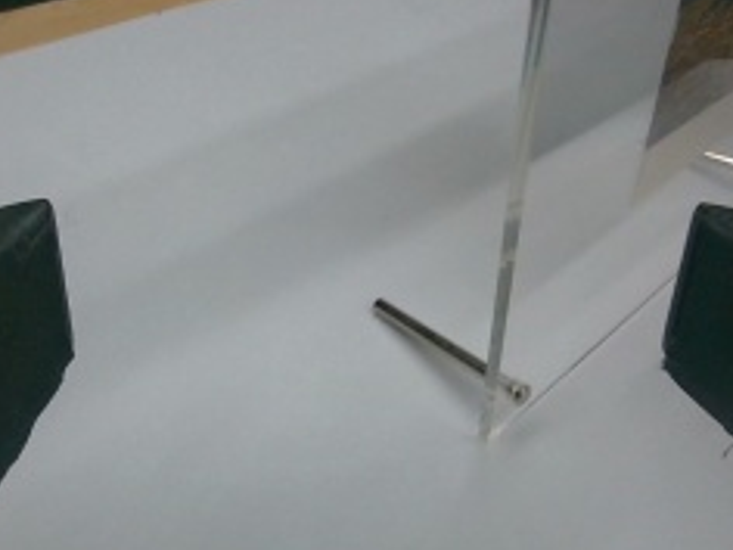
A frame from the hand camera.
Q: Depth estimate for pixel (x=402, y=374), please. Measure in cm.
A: The distance between the lens and pixel (x=402, y=374) is 25.2 centimeters.
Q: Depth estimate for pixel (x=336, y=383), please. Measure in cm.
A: The distance between the lens and pixel (x=336, y=383) is 24.4 centimeters.
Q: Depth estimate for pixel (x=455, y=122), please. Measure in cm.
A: The distance between the lens and pixel (x=455, y=122) is 38.5 centimeters.
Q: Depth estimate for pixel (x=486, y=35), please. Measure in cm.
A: The distance between the lens and pixel (x=486, y=35) is 47.6 centimeters.
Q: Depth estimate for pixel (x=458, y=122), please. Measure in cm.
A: The distance between the lens and pixel (x=458, y=122) is 38.6 centimeters.
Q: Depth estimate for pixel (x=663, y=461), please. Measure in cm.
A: The distance between the lens and pixel (x=663, y=461) is 23.9 centimeters.
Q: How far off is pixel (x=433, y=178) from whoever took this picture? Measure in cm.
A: Relative to the camera, pixel (x=433, y=178) sits at a depth of 34.4 centimeters.
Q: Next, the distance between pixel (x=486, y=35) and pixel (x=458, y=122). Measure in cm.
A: Between pixel (x=486, y=35) and pixel (x=458, y=122), the distance is 12.6 centimeters.
